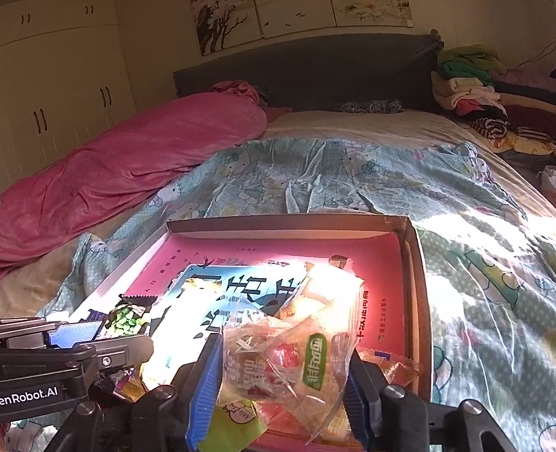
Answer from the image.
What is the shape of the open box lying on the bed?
The open box is rectangular.
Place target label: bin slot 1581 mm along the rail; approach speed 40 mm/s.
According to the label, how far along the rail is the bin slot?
The bin slot is 1581 mm along the rail.
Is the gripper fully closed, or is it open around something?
The gripper is partly open, with its fingers on either side of a clear plastic package.
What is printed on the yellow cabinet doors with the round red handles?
The handles are dark and elongated, not round and red, and nothing is printed on the doors.
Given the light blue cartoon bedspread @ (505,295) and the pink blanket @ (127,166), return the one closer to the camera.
the light blue cartoon bedspread
